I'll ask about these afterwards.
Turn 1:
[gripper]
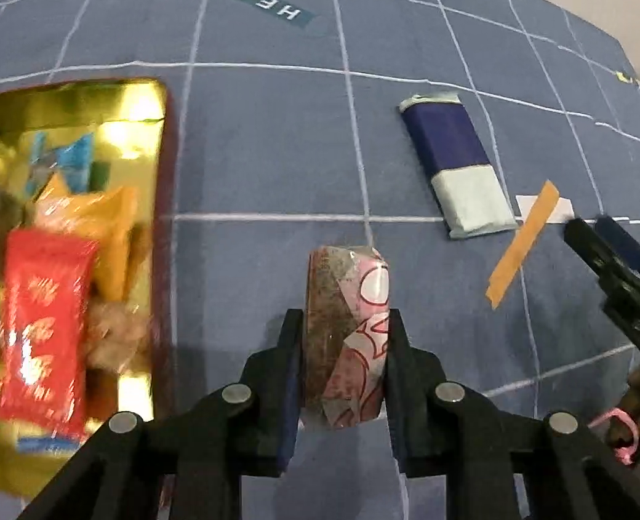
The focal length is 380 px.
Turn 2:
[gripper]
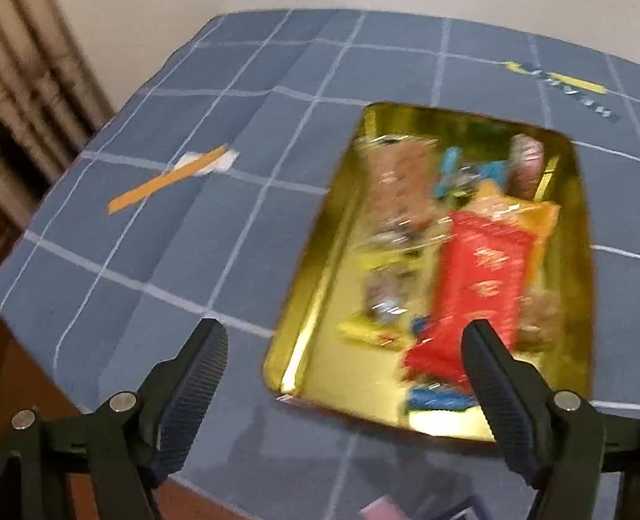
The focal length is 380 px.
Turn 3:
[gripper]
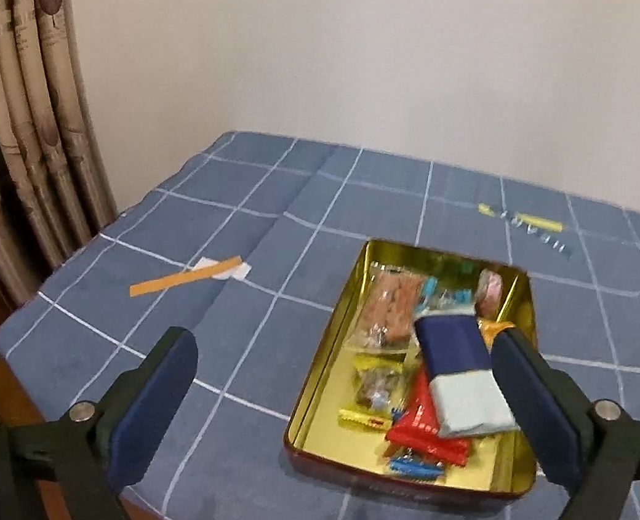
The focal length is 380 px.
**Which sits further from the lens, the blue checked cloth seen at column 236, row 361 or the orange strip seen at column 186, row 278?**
the orange strip

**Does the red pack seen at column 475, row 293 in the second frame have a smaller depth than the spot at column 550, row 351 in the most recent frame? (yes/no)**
yes

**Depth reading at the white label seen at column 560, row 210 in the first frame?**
284mm

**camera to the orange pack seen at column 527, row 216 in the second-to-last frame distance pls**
232mm

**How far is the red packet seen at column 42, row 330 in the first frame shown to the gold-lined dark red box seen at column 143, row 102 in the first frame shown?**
148mm

